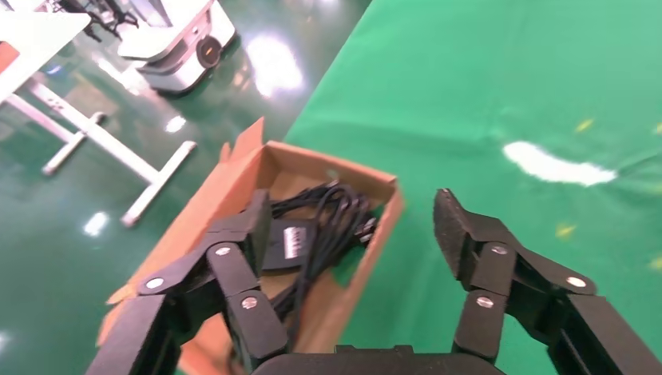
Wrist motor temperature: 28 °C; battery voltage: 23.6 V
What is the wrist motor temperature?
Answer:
The wrist motor temperature is 28 °C.
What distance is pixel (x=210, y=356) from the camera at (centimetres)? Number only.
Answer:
34.4
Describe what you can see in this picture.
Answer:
A gripper with two dark jaws is held over an open cardboard box containing a power adapter and coiled cables. The box rests on a covered surface with a bright glare spot on it. In the background there is a shiny floor, a table leg and part of a wheeled machine.
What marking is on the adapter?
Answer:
A white label with dark print
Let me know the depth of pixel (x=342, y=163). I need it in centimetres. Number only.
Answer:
37.7
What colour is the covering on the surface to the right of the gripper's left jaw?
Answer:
The covering is green.
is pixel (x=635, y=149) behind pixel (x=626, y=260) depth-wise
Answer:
yes
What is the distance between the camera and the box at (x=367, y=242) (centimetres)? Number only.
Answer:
36.3
